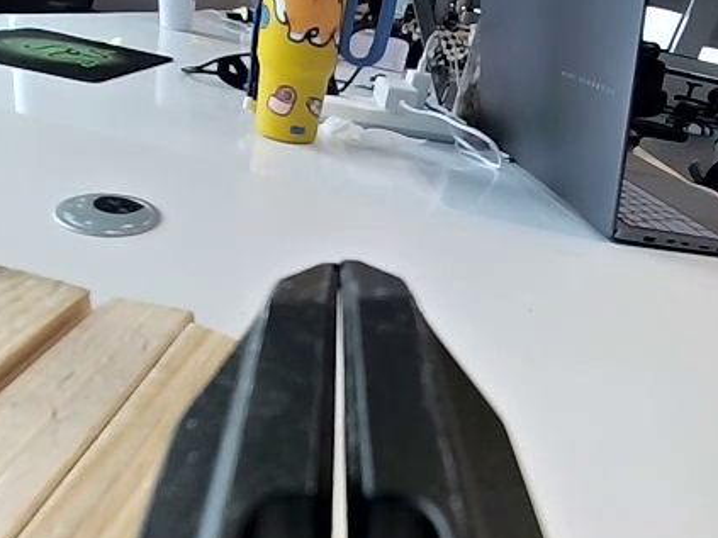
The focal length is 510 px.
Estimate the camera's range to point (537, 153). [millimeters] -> 566 mm.
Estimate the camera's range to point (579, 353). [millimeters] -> 285 mm.
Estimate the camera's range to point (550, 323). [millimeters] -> 309 mm.
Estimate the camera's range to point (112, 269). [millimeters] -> 256 mm.
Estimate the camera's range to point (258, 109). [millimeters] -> 536 mm.
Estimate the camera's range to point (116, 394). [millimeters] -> 154 mm.
